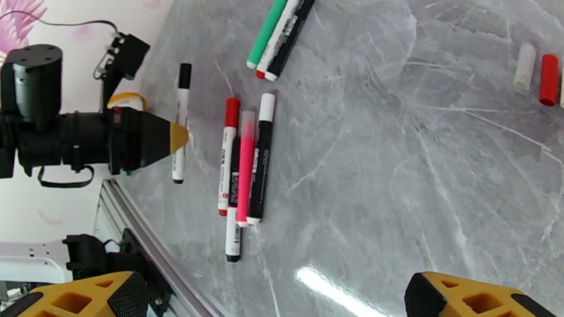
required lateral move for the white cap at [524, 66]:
Right.
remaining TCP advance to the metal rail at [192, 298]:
7.3 in.
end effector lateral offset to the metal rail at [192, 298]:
4.6 in left.
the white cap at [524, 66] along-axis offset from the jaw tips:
5.0 in.
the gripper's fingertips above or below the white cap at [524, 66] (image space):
Below.
